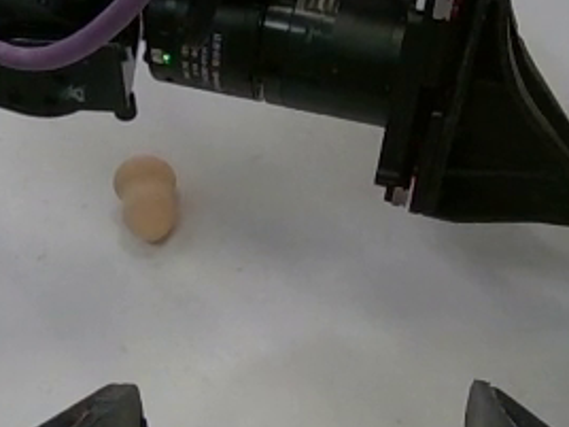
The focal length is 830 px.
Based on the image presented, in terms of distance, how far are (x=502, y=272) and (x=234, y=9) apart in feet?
0.711

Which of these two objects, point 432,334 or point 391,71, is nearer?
point 391,71

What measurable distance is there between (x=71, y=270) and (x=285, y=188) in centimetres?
14.6

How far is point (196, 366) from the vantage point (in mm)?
464

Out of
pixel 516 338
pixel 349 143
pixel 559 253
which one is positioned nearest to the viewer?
pixel 516 338

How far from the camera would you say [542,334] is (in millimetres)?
422

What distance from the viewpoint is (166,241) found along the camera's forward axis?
0.531m

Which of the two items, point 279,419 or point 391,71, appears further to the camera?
point 279,419

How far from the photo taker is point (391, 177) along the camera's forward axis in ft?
1.120

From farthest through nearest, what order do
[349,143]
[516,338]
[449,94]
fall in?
[349,143], [516,338], [449,94]

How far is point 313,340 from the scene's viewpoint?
0.456m

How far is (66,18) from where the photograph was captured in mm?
330

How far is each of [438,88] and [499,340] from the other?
0.544 ft

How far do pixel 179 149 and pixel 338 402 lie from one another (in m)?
0.233

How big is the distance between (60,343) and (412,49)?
0.970ft

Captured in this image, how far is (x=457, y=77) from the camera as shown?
0.313 meters

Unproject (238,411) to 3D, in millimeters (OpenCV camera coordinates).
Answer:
(-24, 105, 438)

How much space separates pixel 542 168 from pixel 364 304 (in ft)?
0.512

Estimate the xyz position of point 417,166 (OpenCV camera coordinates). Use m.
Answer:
(0.054, -0.019, 0.341)

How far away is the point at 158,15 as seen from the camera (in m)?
0.338

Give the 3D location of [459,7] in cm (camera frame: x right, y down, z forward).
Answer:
(6.4, -7.4, 30.7)

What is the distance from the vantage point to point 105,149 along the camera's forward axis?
23.80 inches

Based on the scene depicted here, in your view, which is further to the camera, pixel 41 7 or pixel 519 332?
pixel 519 332
